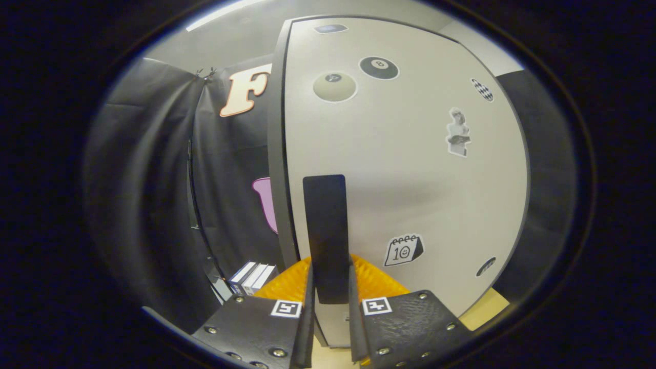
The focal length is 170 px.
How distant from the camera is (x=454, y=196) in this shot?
0.148 meters

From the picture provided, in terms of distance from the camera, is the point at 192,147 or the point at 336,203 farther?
the point at 192,147

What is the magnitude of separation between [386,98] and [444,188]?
0.123 m

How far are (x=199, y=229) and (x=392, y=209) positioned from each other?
81.1 cm

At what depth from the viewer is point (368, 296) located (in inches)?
3.11

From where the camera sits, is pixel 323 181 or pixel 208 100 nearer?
pixel 323 181

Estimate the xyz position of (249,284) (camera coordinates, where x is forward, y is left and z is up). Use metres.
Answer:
(0.378, 0.243, -0.316)

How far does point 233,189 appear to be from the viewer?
23.69 inches

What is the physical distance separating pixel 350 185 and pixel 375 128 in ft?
0.215

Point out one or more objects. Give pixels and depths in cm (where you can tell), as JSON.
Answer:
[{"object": "cabinet door", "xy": [410, 169], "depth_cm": 14.6}, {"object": "calendar page", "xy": [404, 250], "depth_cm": 15.4}, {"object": "light wooden tabletop", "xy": [484, 307]}]

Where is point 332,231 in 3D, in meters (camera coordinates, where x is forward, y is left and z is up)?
(0.131, -0.001, -0.037)

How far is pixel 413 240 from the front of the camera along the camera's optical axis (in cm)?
15.2

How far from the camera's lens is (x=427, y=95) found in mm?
137

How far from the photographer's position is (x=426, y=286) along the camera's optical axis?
0.159 metres

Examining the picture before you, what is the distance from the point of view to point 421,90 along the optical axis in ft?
0.449

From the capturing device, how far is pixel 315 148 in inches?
5.80

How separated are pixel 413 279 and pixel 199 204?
81.1 centimetres
